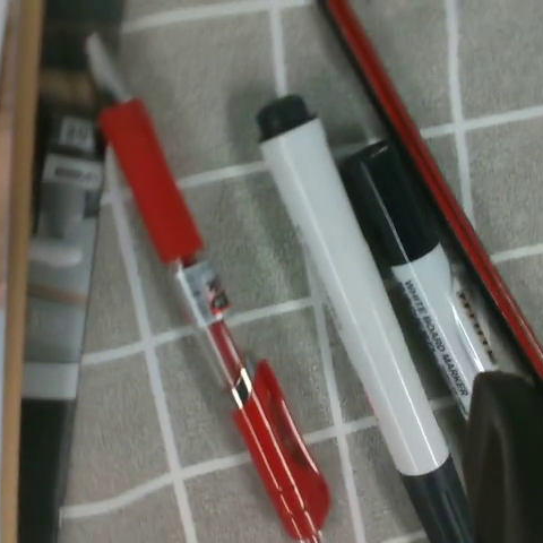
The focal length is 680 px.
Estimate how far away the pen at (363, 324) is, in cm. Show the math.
Physical span ≈ 1.5 cm
Edge pixels: (339, 334), (393, 313)
Span in pixels = √((393 - 339)² + (334 - 313)²) = 58 px
Distance from the camera = focal length · physical span / span in pixels = 680 · 1.5 / 58 = 17.6 cm
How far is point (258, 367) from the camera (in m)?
0.184
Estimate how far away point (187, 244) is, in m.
0.170
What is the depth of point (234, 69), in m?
0.180
